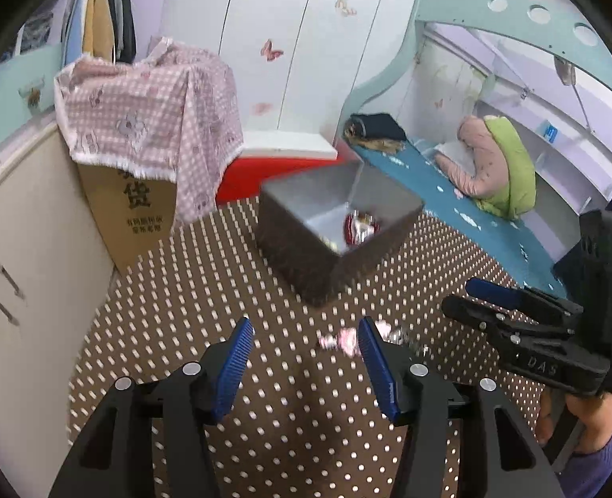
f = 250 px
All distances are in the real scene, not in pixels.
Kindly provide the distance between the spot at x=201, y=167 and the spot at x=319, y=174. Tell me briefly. Straight line: 51.3 centimeters.
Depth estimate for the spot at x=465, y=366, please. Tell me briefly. 17.9 centimeters or so.
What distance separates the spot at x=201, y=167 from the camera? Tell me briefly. Looks like 61.9 centimeters.
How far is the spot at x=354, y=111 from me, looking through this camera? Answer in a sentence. I'd estimate 135.4 centimeters.
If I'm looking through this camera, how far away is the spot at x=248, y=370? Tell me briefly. 15.5 centimeters from the camera.
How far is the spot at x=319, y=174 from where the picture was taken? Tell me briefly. Roughly 23.7 centimeters.
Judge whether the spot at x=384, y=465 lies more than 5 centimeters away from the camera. Yep
